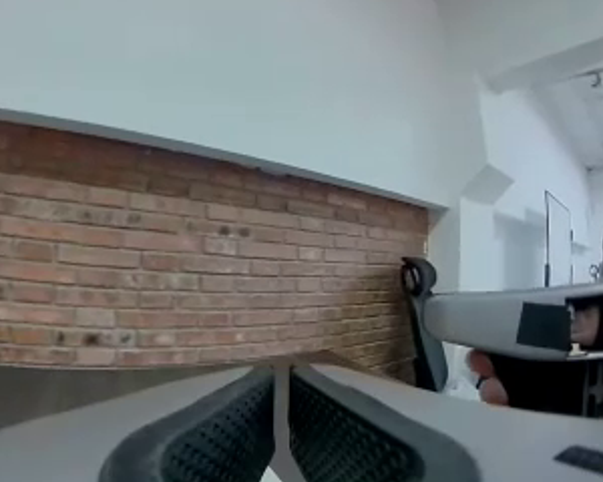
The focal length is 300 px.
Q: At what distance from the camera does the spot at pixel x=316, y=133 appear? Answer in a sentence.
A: The estimated depth of the spot at pixel x=316, y=133 from the camera is 1.028 m.
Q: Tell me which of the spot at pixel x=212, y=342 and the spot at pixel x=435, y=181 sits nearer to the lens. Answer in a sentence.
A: Between the spot at pixel x=212, y=342 and the spot at pixel x=435, y=181, the lens is nearest to the spot at pixel x=212, y=342.
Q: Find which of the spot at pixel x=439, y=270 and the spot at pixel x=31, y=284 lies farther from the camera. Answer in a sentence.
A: Checking the spot at pixel x=439, y=270 against the spot at pixel x=31, y=284, the farther from the camera turns out to be the spot at pixel x=439, y=270.
